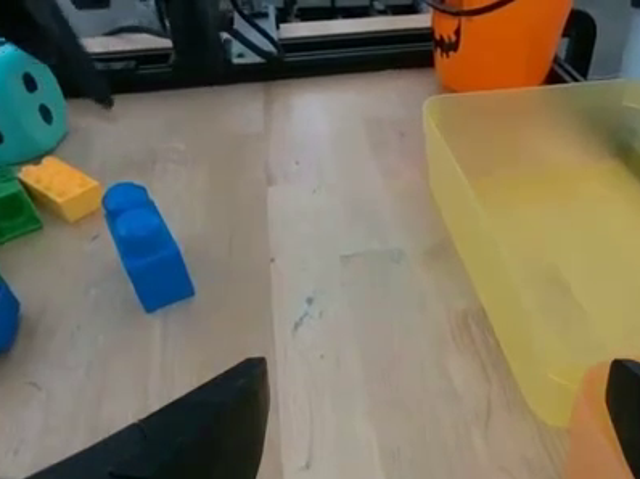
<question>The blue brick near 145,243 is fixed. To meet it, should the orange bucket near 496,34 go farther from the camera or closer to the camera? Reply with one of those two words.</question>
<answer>closer</answer>
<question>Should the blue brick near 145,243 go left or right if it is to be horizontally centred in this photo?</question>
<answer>right</answer>
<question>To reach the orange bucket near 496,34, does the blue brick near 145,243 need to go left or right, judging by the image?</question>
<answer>right</answer>
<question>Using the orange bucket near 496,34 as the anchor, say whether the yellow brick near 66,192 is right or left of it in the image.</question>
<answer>left</answer>
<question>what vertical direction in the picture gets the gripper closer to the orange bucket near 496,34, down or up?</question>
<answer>up</answer>
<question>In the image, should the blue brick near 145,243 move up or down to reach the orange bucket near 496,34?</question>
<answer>up</answer>
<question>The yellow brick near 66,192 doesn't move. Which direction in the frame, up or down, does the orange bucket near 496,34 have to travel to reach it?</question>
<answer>down</answer>
